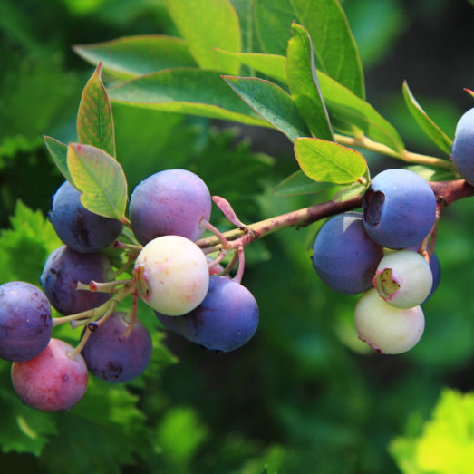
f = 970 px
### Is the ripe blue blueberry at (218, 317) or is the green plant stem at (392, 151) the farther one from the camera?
the green plant stem

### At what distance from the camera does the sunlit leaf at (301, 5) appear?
175mm

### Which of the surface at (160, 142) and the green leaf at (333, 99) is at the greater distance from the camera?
the surface at (160, 142)

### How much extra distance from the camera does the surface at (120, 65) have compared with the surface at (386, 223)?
46mm

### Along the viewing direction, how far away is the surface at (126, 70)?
194mm

